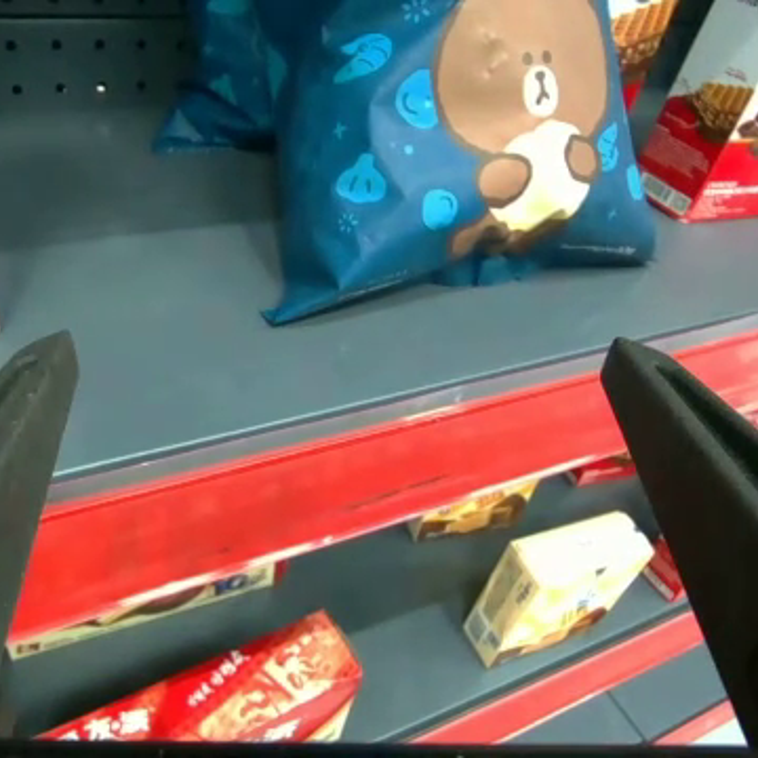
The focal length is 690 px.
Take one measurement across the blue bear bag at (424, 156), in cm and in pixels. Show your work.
Real span: about 15.1 cm
Opposite edges: (280, 161), (633, 149)
Span in pixels = sqrt((633 - 280)^2 + (161 - 149)^2) = 353 px
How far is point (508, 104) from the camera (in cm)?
26.2
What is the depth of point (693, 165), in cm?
37.0
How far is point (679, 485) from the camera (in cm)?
9.8
